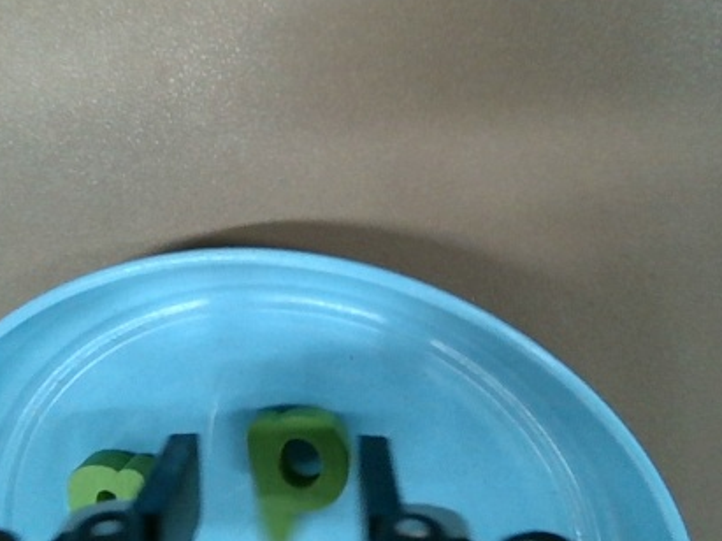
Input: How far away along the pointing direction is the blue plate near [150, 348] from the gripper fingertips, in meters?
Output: 0.009
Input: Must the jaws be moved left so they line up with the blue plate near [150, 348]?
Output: Yes.
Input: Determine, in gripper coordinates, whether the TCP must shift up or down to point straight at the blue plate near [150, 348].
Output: up
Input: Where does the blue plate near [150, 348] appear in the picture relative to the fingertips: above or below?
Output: Above.
